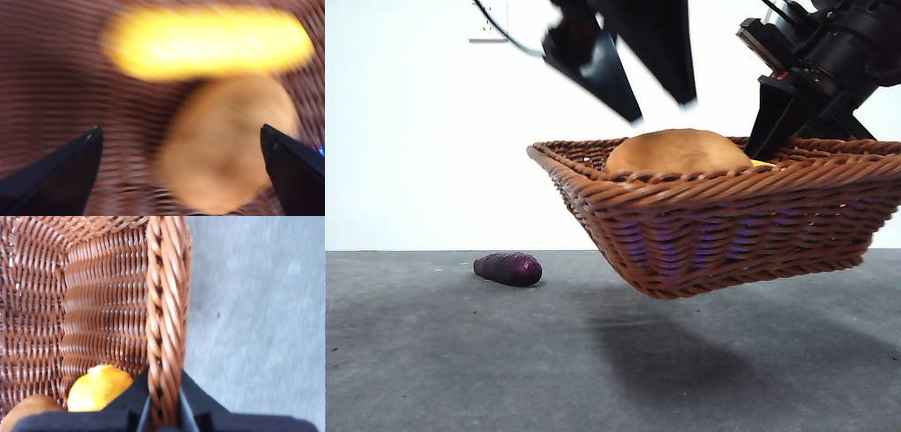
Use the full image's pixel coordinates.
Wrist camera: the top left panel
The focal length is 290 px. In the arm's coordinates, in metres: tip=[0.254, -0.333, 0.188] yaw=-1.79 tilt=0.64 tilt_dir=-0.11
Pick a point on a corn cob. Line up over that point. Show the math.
Corn cob: at (206, 44)
Where the gripper would land: (187, 140)
Offset right in the picture ≈ 0.013 m
Offset up in the picture ≈ 0.054 m
Picture right, in the arm's axes = (cos(yaw), sin(yaw)) = (cos(-1.79), sin(-1.79)) = (-0.217, -0.976)
Picture up, in the arm's axes = (-sin(yaw), cos(yaw)) = (0.976, -0.217)
Move = offset right × picture right + offset up × picture up = 0.013 × (-0.217, -0.976) + 0.054 × (0.976, -0.217) = (0.050, -0.024) m
Goal = tip + move = (0.254, -0.333) + (0.050, -0.024) = (0.304, -0.357) m
Distance to move = √(0.050² + (-0.024)²) = 0.055 m
Lined up before moving (within 0.02 m)? 0.055 ≥ 0.02, so no
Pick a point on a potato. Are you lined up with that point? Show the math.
Potato: at (226, 143)
Where the gripper would land: (187, 140)
Offset right in the picture ≈ 0.022 m
Offset up in the picture ≈ -0.002 m
Picture right, in the arm's axes = (cos(yaw), sin(yaw)) = (cos(-1.79), sin(-1.79)) = (-0.217, -0.976)
Picture up, in the arm's axes = (-sin(yaw), cos(yaw)) = (0.976, -0.217)
Move = offset right × picture right + offset up × picture up = 0.022 × (-0.217, -0.976) + (-0.002) × (0.976, -0.217) = (-0.007, -0.021) m
Goal = tip + move = (0.254, -0.333) + (-0.007, -0.021) = (0.247, -0.354) m
Distance to move = √((-0.007)² + (-0.021)²) = 0.022 m
Lined up (within 0.02 m)? 0.022 ≥ 0.02, so no
